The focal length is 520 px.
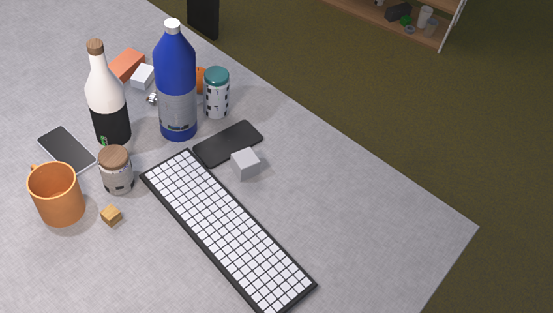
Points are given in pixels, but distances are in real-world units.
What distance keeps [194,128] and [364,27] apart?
1.865 meters

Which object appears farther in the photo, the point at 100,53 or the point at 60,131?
the point at 60,131

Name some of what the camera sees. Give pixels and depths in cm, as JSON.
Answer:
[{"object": "jar", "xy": [116, 169], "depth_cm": 104.5}, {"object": "phone", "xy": [67, 149], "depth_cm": 116.4}, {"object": "bottle", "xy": [175, 83], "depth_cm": 107.2}, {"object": "mug", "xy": [54, 185], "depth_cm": 107.7}]

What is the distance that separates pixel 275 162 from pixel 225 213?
19.3 cm

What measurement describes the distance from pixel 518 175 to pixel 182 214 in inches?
69.21

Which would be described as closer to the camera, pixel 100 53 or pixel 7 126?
pixel 100 53

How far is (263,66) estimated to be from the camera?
2556 mm

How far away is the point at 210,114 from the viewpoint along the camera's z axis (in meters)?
1.259

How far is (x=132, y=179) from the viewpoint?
3.643 ft

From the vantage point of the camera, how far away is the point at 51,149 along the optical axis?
1161mm

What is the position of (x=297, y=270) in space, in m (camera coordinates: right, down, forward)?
(0.041, 0.227, 1.035)

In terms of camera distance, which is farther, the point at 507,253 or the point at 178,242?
the point at 507,253

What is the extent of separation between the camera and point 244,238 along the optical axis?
3.493 feet

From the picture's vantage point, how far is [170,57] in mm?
1029

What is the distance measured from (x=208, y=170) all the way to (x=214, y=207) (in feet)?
0.326

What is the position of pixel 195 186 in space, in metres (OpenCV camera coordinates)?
(-0.177, 0.065, 1.130)

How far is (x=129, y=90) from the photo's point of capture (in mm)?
1306

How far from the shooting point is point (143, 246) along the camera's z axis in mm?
1048
